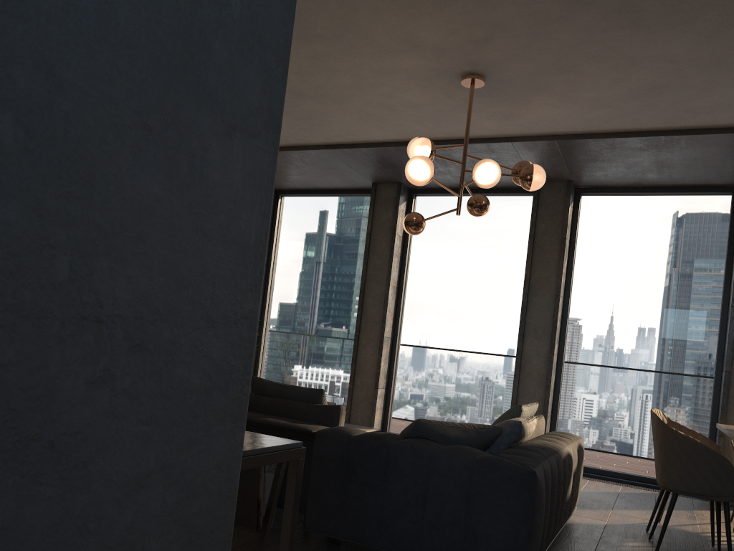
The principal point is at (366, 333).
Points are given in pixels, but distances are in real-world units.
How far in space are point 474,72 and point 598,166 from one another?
7.01 feet

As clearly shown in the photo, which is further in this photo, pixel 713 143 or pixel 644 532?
pixel 713 143

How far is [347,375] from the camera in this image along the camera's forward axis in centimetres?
780

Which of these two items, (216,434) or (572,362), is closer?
(216,434)

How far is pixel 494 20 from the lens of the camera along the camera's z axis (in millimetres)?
3788

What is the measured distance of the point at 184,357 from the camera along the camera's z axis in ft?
2.30

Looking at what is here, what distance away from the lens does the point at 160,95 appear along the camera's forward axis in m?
0.63

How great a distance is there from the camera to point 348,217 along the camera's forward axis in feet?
26.1

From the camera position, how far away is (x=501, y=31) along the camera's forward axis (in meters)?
3.91

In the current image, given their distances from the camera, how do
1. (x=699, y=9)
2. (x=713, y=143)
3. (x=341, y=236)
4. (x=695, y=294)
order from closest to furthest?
(x=699, y=9) < (x=713, y=143) < (x=695, y=294) < (x=341, y=236)

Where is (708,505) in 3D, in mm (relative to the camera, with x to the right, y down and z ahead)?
(3022, 1519, 5601)

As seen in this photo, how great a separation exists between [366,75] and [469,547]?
349 centimetres

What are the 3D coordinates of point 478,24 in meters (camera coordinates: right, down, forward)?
(0.68, -1.88, 3.86)

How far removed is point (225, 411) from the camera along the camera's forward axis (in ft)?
2.54

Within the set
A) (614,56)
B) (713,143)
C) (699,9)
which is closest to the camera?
(699,9)

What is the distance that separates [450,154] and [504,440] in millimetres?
3648

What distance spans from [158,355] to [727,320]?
654 cm

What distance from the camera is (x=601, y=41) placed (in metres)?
3.89

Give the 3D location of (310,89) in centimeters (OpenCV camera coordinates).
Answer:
(-46, -197, 511)

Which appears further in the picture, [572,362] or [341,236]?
[341,236]

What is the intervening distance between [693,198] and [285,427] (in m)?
5.09

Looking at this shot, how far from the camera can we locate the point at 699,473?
11.9 ft

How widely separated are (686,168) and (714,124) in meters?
0.96
